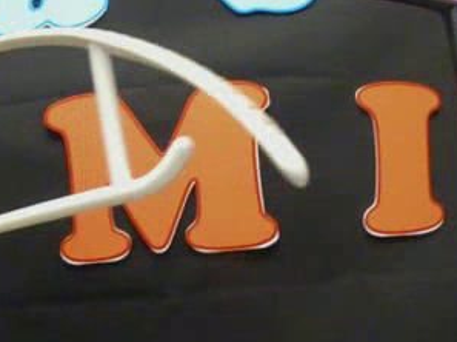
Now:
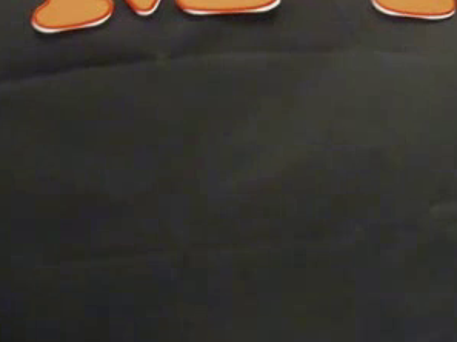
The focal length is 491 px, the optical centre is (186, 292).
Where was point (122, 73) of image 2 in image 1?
[139, 306]
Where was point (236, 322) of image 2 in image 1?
out of view
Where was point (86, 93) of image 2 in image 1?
[109, 317]
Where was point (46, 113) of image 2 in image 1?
[74, 331]
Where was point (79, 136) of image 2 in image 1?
out of view
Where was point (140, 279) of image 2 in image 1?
out of view
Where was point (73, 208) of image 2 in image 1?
out of view
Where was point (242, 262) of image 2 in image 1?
out of view
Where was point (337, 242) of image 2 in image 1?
out of view
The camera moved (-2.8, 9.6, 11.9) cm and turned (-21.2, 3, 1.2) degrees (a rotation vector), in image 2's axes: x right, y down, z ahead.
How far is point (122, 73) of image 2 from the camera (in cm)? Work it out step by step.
Match in image 1: (139, 306)
Lens distortion: too large to triangulate
Depth by eye ≈ 70.7 cm
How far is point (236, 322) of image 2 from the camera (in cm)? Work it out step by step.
Match in image 1: out of view, so can't triangulate
Depth by eye ≈ 106.3 cm
